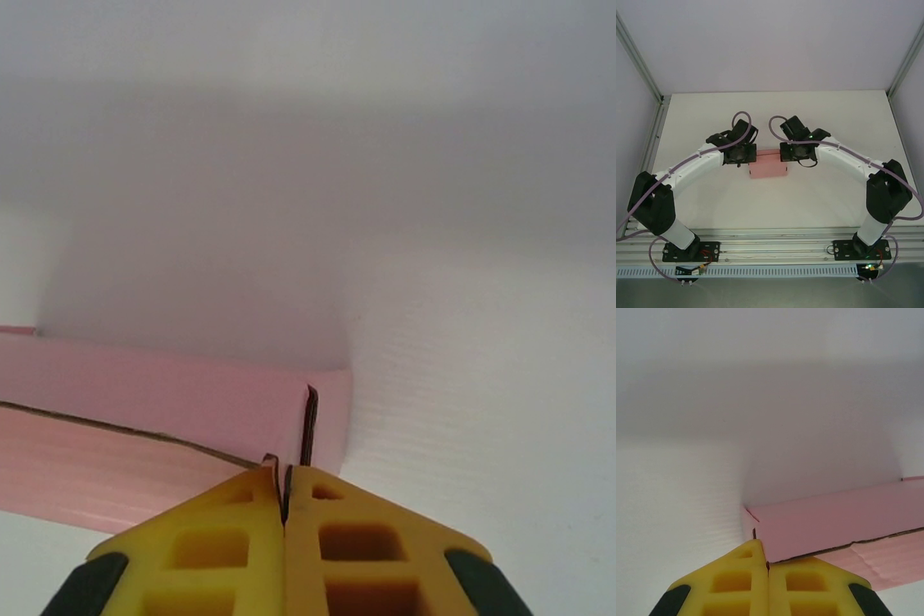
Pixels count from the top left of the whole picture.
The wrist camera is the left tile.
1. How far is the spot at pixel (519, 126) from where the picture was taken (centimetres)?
19.0 cm
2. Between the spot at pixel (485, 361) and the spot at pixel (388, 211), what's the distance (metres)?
0.068 m
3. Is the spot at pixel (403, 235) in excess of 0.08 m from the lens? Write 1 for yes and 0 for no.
1
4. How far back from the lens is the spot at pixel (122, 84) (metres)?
0.215 m
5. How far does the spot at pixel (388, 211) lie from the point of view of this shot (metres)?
0.198 m
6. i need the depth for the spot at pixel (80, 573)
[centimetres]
5.9 cm
